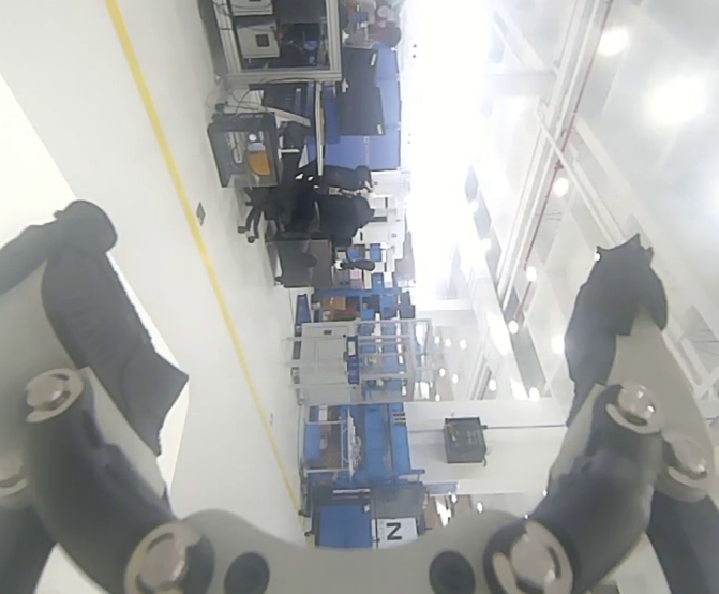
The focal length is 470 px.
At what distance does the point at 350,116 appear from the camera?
330.1 cm

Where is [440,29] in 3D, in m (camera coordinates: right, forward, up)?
(1.019, 5.547, 3.361)

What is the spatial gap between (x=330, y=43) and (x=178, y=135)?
1233 mm

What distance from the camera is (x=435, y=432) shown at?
6.810 m

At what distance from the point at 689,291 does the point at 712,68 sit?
7.100 feet

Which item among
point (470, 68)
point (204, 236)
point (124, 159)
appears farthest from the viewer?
point (470, 68)

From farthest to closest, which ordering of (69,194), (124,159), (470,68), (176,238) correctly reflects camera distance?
(470,68) > (176,238) > (124,159) > (69,194)

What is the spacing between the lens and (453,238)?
22.214 feet

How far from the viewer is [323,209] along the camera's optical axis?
14.144 ft

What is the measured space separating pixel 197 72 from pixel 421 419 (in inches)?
213.28

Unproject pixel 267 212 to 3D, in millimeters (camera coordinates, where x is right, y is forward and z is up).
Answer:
(-801, 4088, 765)

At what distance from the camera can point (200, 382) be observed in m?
2.986

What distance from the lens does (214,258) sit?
3134 mm

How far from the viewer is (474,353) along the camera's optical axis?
291.62 inches

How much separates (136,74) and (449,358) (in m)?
6.130

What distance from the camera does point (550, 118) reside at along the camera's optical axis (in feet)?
19.398

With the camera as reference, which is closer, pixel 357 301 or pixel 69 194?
pixel 69 194

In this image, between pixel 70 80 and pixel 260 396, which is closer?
pixel 70 80

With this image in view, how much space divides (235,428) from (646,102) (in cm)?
501.8

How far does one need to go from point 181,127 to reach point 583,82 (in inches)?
196.32

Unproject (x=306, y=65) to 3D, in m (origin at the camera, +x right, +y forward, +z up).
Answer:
(-0.373, 3.209, 1.663)

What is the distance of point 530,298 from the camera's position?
732.1cm

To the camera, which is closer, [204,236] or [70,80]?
[70,80]
